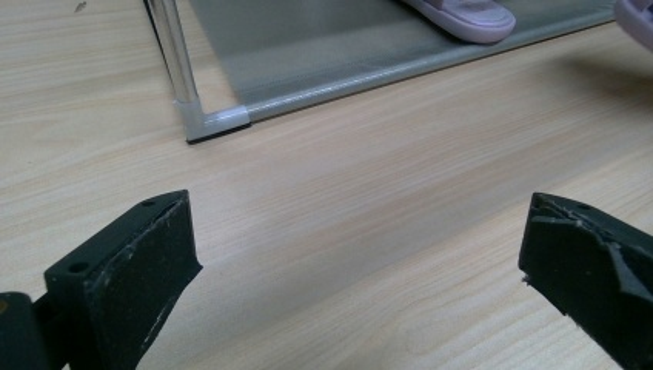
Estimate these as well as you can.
Input: Which is more close to camera, point [452, 190] or point [191, 34]?
Output: point [452, 190]
Input: What's the distance from my viewpoint to point [296, 216], in cm? Round it. Digits only.
Output: 17
Input: How far is point [418, 159] from me, looking through this camera, in cm? Round it. Digits only.
Output: 20
Input: How far away from the viewer does point [532, 116] sit, in cm? Round it. Digits only.
Output: 23
